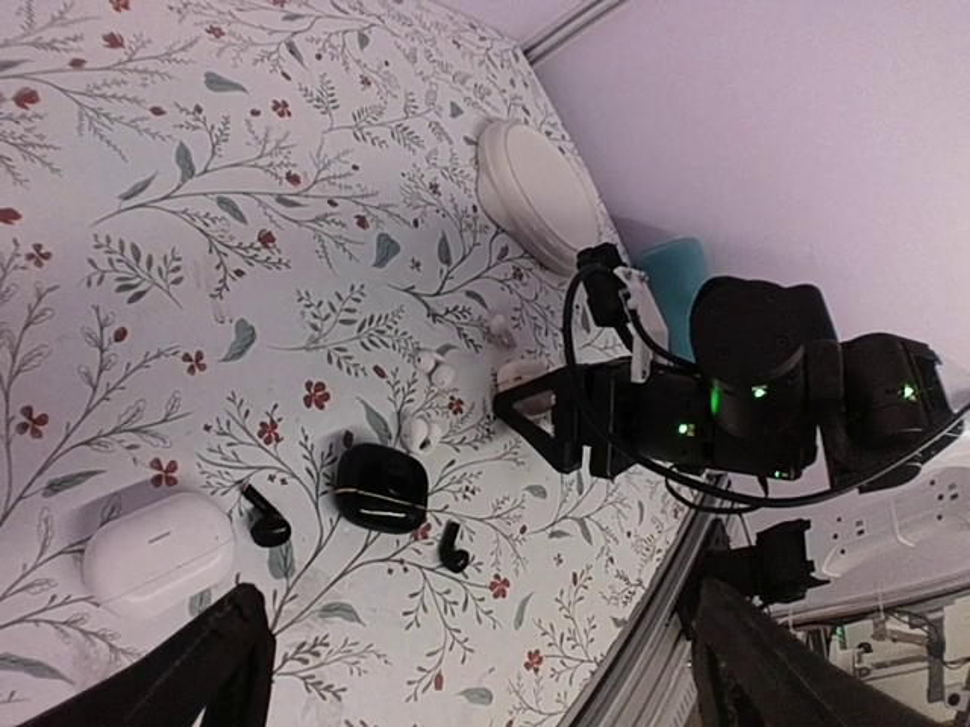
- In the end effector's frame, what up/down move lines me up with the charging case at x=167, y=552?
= down 4.8 cm
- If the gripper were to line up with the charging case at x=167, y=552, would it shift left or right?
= left
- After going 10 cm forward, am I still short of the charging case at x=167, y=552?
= no
